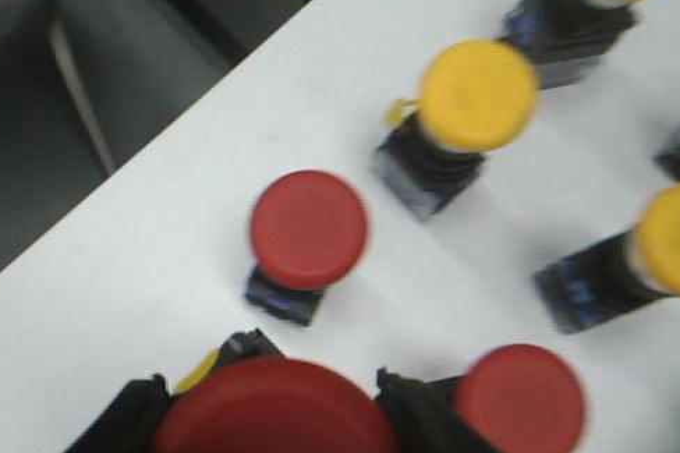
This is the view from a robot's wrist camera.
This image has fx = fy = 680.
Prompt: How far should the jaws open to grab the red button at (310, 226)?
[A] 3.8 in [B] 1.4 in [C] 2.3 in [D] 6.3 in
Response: B

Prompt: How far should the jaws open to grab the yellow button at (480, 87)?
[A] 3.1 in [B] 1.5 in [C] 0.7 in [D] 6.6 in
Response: B

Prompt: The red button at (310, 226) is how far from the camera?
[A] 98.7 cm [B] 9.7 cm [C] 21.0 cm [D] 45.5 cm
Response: C

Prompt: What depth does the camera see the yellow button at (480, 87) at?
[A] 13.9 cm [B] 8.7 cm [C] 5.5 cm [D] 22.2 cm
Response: D

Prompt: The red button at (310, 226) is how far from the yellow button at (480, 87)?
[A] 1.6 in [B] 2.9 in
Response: B

